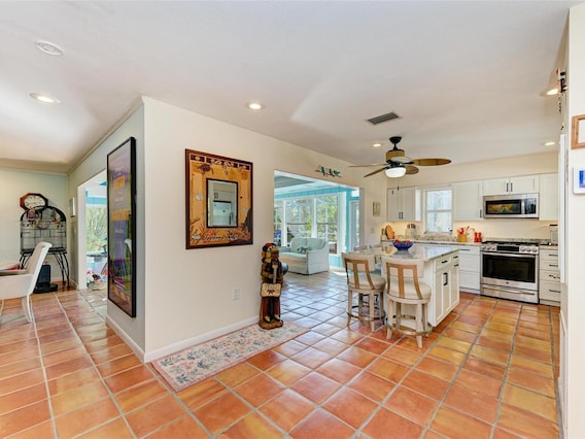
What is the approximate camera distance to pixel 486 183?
5.01m

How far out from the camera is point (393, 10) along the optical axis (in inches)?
57.3

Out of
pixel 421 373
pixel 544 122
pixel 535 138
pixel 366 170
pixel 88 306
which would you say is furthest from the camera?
pixel 366 170

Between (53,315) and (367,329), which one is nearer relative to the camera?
(367,329)

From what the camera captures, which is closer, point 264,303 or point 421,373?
point 421,373

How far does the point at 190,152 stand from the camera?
9.48ft

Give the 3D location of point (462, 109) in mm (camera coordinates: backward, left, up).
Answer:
(-2748, -1760, 1128)

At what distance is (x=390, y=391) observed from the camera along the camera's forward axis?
2081mm

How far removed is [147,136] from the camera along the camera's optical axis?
8.63 ft

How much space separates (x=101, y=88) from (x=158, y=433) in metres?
2.64

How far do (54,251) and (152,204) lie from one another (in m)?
4.63

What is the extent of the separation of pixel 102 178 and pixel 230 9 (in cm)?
454

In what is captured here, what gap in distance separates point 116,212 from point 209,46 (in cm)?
225

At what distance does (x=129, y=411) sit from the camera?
1953mm

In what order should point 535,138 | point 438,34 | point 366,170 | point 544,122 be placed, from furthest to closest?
point 366,170
point 535,138
point 544,122
point 438,34

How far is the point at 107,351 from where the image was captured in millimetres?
2842

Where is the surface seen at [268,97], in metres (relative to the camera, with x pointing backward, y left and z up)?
(-2.55, 0.21, 1.12)

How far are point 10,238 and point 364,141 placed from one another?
7164mm

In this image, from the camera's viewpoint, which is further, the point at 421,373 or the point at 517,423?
the point at 421,373

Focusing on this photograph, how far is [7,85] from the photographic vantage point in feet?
7.86

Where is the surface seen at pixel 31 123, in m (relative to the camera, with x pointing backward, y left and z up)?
(-3.29, 2.97, 1.10)

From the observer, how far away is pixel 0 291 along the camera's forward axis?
350 cm

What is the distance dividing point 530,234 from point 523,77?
3876mm
